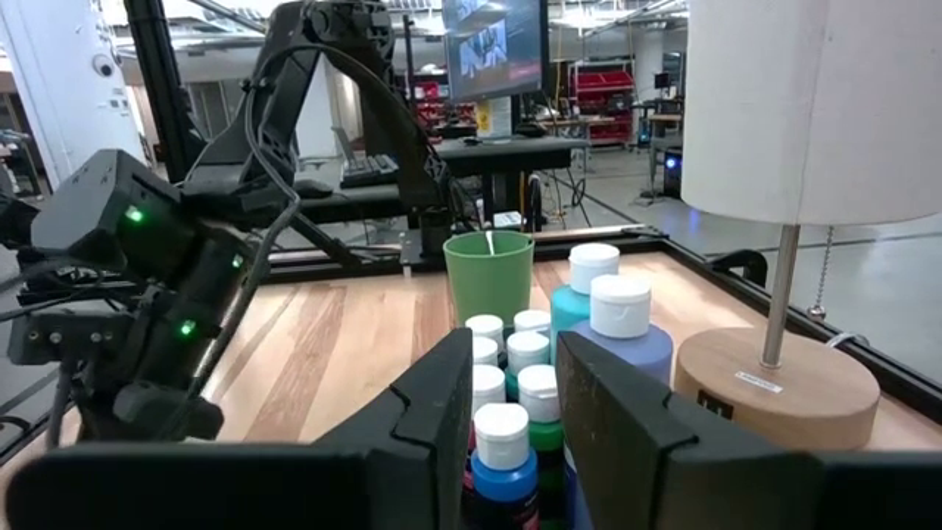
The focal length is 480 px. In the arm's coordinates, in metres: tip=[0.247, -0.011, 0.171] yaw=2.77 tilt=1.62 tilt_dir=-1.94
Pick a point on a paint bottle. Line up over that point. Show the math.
Paint bottle: pixel (537, 376)
Going straight down, the gripper lands: below the picture
Offset right in the picture ≈ 0.019 m
Offset up in the picture ≈ 0.135 m
Picture right, in the arm's axes = (cos(yaw), sin(yaw)) = (cos(2.77), sin(2.77)) = (-0.932, 0.363)
Picture up, in the arm's axes = (-sin(yaw), cos(yaw)) = (-0.363, -0.932)
Move = offset right · picture right + offset up · picture up = 0.019 · (-0.932, 0.363) + 0.135 · (-0.363, -0.932) = (-0.067, -0.119) m
New position = tip + move = (0.247, -0.011) + (-0.067, -0.119) = (0.180, -0.130) m
Length of the move = √((-0.067)² + (-0.119)²) = 0.137 m
Lined up before moving (within 0.02 m)? 0.137 ≥ 0.02, so no
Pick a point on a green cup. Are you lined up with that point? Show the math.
Green cup: pixel (489, 278)
Going straight down, the gripper lands: below the picture
Offset right in the picture ≈ -0.003 m
Offset up in the picture ≈ 0.306 m
Picture right, in the arm's axes = (cos(yaw), sin(yaw)) = (cos(2.77), sin(2.77)) = (-0.932, 0.363)
Picture up, in the arm's axes = (-sin(yaw), cos(yaw)) = (-0.363, -0.932)
Move = offset right · picture right + offset up · picture up = -0.003 · (-0.932, 0.363) + 0.306 · (-0.363, -0.932) = (-0.108, -0.286) m
New position = tip + move = (0.247, -0.011) + (-0.108, -0.286) = (0.139, -0.297) m
Length of the move = √((-0.108)² + (-0.286)²) = 0.306 m
Lined up (within 0.02 m)? 0.306 ≥ 0.02, so no
